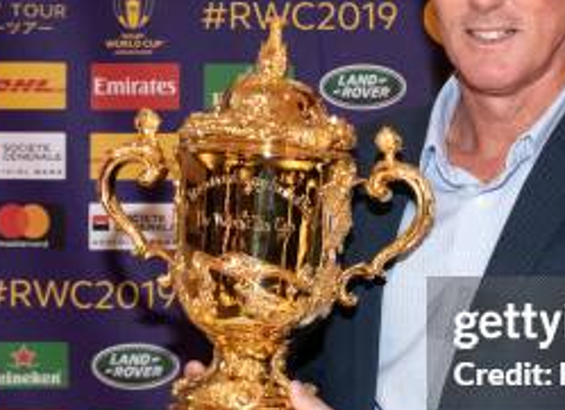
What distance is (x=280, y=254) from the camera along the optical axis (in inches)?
59.9

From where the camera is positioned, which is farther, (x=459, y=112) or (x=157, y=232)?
(x=157, y=232)

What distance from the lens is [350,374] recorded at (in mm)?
1606

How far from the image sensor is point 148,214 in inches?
108

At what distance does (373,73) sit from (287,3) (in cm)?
22

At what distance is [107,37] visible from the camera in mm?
2735

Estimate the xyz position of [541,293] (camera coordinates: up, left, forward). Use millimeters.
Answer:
(-92, -269, 1431)

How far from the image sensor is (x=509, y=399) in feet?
4.73

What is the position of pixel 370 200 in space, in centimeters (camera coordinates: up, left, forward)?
(1, -11, 168)

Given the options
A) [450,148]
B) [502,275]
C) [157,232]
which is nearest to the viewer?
[502,275]

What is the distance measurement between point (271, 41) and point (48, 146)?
1237mm

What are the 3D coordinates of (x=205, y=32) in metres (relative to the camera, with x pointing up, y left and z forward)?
(0.34, 0.15, 2.73)

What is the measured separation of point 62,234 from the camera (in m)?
2.75

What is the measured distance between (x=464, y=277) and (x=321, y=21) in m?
1.29

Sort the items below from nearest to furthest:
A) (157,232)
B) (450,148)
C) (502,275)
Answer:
(502,275), (450,148), (157,232)

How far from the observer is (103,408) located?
2.76m

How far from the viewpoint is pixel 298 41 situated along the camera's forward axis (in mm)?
2734

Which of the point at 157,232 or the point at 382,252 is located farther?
the point at 157,232

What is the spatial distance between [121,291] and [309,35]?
633mm

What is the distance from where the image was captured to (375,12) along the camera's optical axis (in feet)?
8.94

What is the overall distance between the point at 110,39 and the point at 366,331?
51.6 inches

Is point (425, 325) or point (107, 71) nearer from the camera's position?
point (425, 325)

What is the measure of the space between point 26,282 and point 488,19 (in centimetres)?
148
